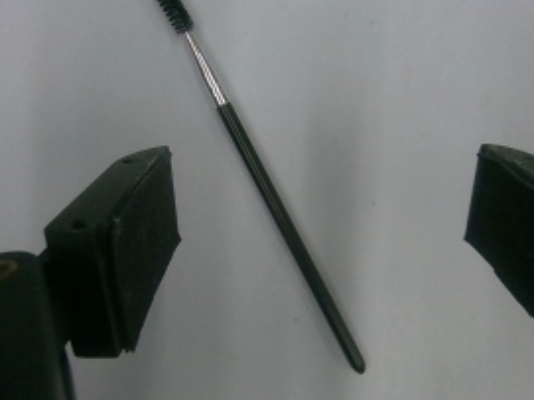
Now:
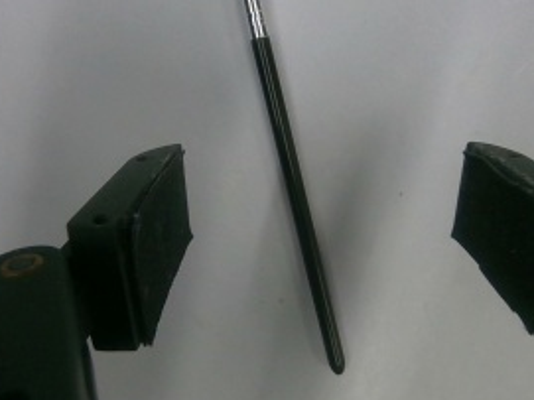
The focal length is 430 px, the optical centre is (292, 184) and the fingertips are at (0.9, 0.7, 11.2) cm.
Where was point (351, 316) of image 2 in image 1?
[359, 319]
